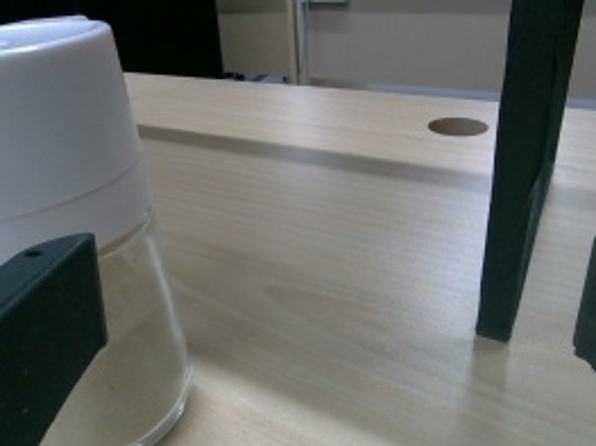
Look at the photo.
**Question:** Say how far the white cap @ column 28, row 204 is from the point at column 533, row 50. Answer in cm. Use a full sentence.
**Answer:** Taking depth into account, the white cap @ column 28, row 204 and the point at column 533, row 50 are 17.4cm apart.

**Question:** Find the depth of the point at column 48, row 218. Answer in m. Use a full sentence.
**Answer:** The distance from the camera to the point at column 48, row 218 is 0.144m.

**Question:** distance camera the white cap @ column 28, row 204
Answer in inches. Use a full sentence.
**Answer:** The estimated depth of the white cap @ column 28, row 204 from the camera is 5.5in.

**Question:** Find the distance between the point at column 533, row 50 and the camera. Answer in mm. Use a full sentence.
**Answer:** The estimated depth of the point at column 533, row 50 from the camera is 174mm.

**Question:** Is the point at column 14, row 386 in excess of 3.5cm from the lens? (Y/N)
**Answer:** Y

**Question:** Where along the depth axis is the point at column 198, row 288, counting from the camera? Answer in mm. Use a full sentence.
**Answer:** The point at column 198, row 288 lies at roughly 277mm from the camera.

